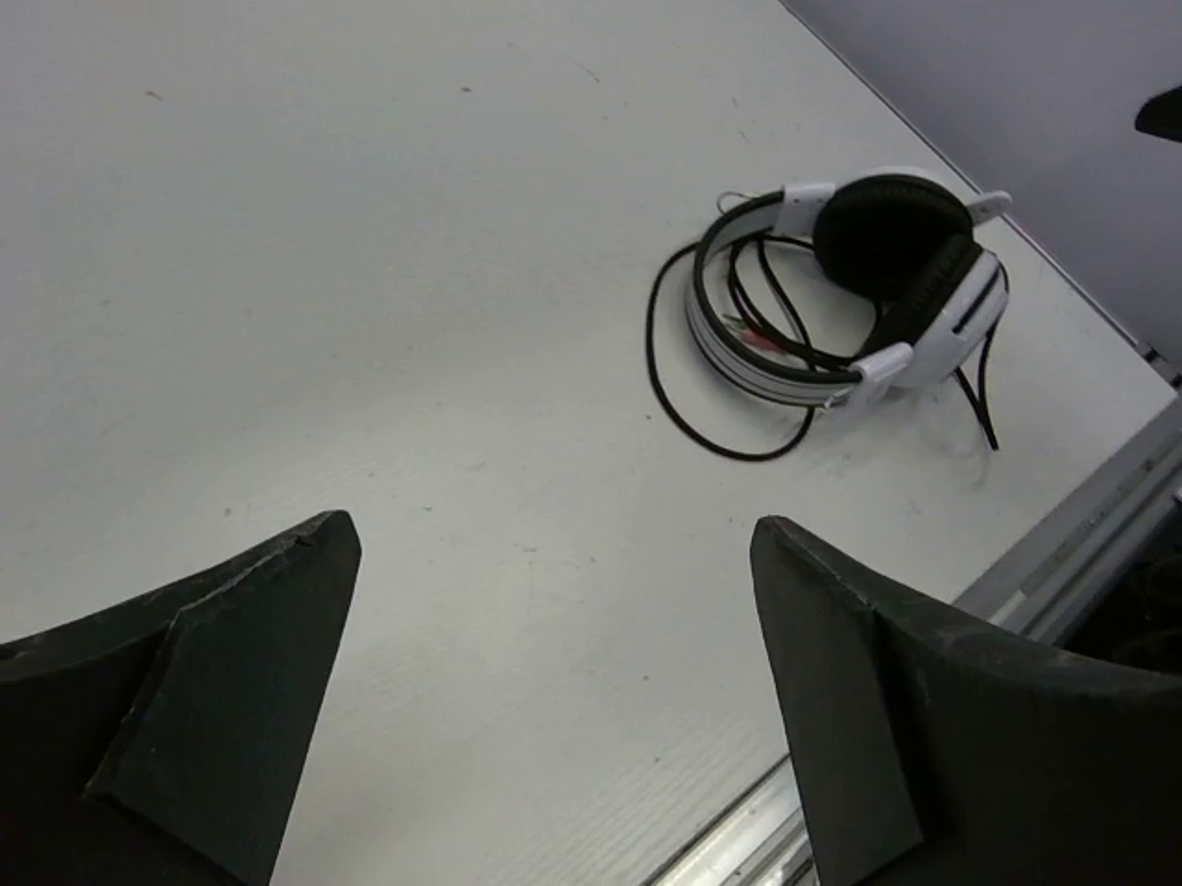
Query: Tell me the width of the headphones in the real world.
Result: roughly 19.3 cm
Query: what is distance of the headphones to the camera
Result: 47.3 cm from the camera.
